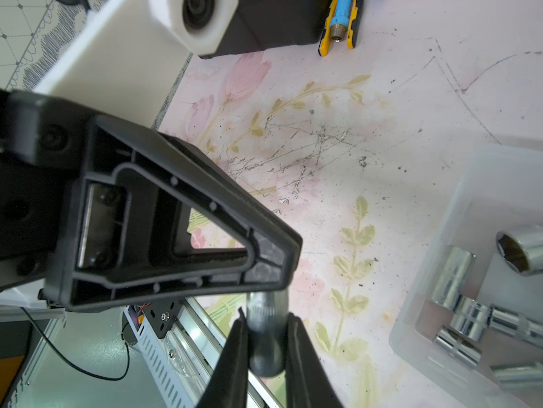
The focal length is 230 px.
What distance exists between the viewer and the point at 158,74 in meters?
0.108

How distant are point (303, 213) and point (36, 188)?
255mm

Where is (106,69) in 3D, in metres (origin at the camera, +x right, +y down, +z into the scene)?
(-0.068, -0.051, 0.090)

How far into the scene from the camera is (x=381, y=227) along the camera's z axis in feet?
0.809

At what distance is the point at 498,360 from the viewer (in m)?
0.180

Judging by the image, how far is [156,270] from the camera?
8.5 cm

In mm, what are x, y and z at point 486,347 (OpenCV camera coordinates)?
(166, 104, 184)

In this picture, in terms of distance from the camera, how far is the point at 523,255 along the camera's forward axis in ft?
0.546

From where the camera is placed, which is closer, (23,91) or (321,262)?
(23,91)

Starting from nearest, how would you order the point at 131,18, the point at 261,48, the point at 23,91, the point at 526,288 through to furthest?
the point at 23,91
the point at 131,18
the point at 526,288
the point at 261,48

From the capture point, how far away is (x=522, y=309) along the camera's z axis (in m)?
0.180

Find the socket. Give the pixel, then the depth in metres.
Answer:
(266,335), 0.083 metres

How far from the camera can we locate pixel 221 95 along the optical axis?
470mm

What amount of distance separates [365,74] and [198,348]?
1.399 ft

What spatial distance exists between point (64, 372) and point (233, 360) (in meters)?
0.702

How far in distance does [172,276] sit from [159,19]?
95mm

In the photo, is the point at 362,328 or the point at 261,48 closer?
the point at 362,328

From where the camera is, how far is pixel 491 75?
0.753 feet
